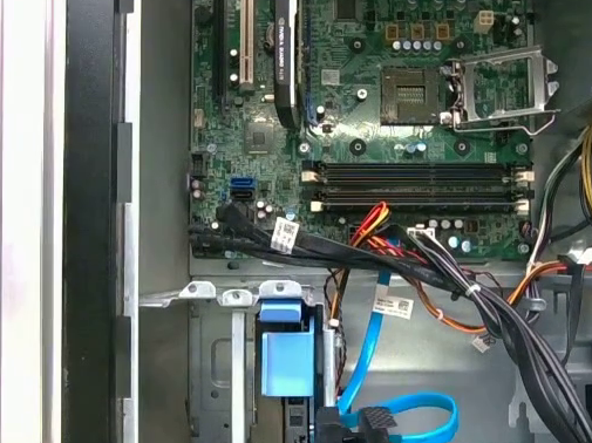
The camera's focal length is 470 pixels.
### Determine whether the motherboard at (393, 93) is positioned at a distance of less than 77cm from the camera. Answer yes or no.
yes

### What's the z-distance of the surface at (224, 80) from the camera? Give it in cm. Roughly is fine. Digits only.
34

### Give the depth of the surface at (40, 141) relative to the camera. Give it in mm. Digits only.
370

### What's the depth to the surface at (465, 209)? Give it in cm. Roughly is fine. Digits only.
32

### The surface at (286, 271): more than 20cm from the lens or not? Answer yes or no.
yes

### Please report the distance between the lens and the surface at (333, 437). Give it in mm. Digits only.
135

